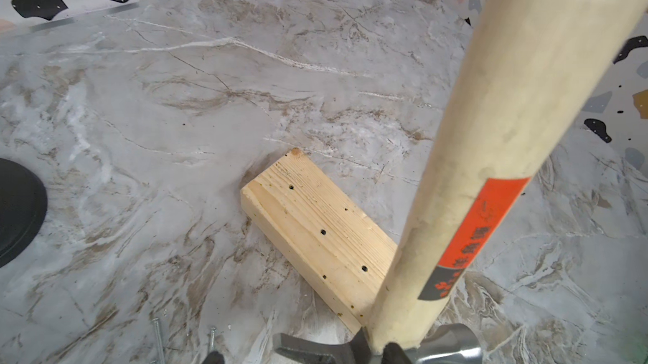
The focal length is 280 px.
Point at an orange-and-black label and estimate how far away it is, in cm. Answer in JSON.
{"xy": [497, 196], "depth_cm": 9.1}
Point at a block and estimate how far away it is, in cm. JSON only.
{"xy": [333, 243], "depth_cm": 25.8}
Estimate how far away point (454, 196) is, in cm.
9.4
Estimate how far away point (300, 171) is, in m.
0.284
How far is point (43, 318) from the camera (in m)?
0.237
